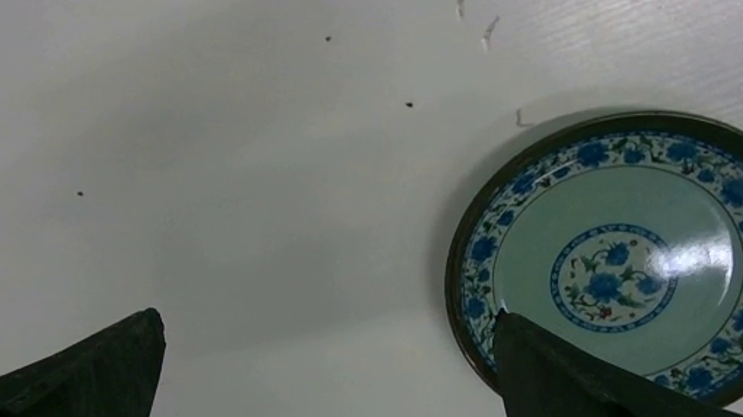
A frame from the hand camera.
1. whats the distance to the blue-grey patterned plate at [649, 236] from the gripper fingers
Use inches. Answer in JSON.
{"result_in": 6.6}
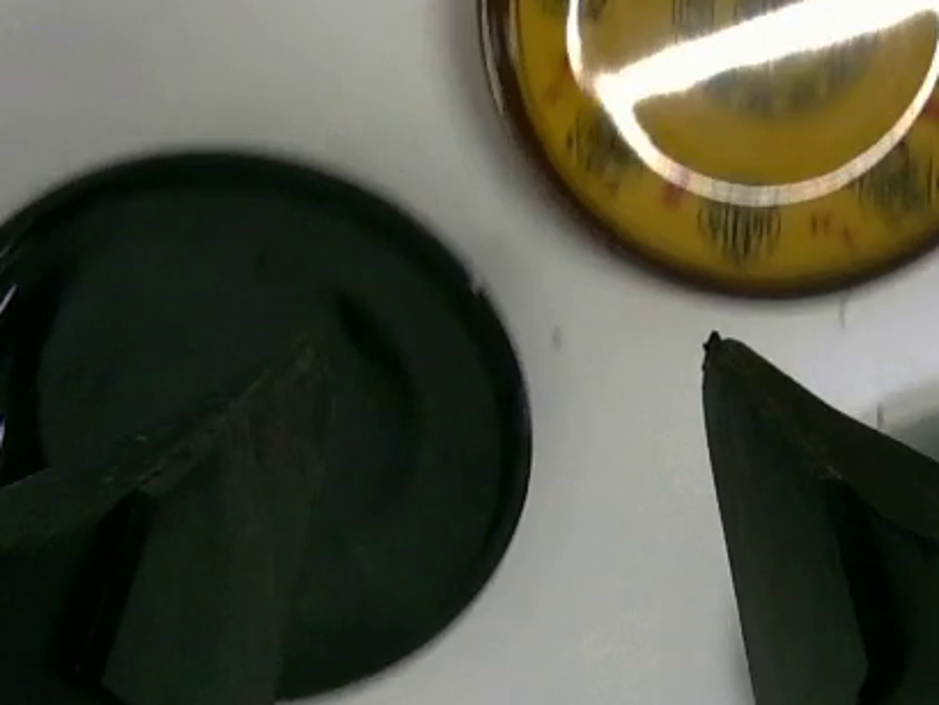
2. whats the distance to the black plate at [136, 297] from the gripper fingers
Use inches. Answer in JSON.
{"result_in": 4.8}
